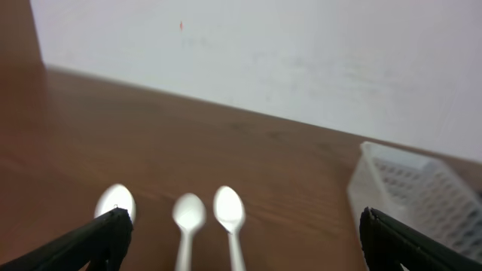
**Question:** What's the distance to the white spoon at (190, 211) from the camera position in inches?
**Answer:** 12.0

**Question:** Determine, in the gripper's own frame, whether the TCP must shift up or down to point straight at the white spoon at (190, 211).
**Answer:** down

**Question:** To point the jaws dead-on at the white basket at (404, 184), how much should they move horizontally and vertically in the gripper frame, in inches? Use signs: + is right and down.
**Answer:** 10.4, 6.9

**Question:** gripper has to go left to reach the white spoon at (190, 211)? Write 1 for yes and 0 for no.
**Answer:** 1

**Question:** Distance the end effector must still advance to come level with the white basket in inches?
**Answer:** 10.0

